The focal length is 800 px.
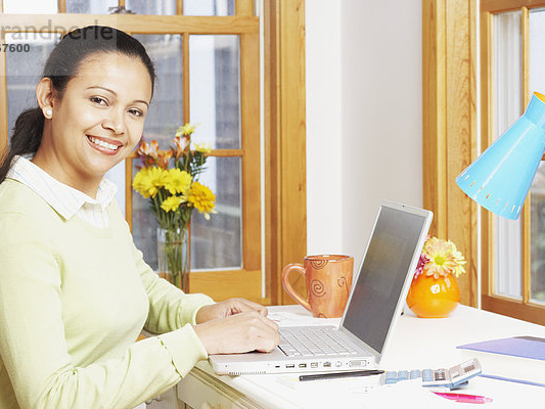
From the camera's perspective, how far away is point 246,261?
115 inches

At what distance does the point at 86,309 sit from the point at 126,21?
62.2 inches

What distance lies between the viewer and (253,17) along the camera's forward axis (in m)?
2.86

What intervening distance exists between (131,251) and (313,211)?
1.18m

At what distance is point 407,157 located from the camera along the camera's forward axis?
245 centimetres

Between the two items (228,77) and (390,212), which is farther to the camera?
(228,77)

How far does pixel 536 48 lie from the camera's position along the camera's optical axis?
6.92 ft

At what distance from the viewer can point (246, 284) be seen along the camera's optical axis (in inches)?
115

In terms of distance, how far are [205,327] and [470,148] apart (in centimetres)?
113

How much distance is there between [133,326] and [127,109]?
421 mm

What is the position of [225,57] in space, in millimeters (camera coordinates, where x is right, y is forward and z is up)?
(-170, 2878, 531)

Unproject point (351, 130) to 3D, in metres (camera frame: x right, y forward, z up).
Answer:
(0.28, 2.79, 0.26)

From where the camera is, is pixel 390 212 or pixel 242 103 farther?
pixel 242 103

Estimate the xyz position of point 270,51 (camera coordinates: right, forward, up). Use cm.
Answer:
(-1, 286, 55)

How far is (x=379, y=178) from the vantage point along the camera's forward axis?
8.53ft

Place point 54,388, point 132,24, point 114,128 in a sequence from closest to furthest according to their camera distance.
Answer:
point 54,388, point 114,128, point 132,24

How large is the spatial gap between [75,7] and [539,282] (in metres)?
1.75

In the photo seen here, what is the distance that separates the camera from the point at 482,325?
174 cm

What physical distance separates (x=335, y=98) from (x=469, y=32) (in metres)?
0.70

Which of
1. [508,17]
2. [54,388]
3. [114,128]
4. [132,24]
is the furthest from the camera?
[132,24]

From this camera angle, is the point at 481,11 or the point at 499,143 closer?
the point at 499,143

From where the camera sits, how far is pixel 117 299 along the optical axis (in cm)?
148

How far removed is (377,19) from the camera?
2591 millimetres
